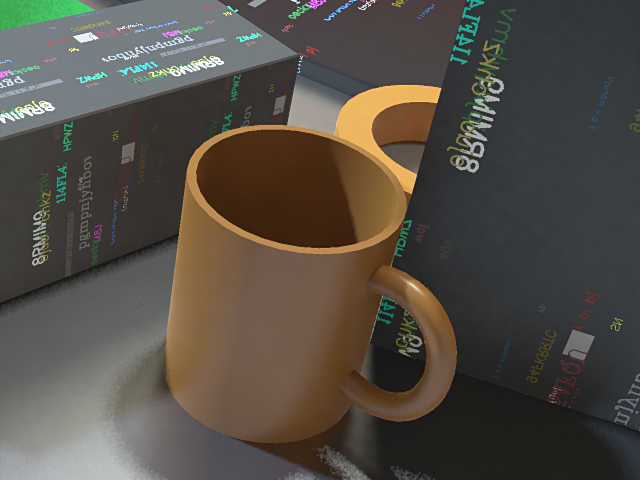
the mug at (289, 306) distance from viewpoint:
34.7 cm
camera depth of pixel (387, 185):
37.9 cm
pixel (92, 12) depth from viewpoint:
46.0 cm
pixel (148, 106) depth value:
41.6 cm
z offset pixel (626, 396) from pixel (583, 73):
6.7 cm
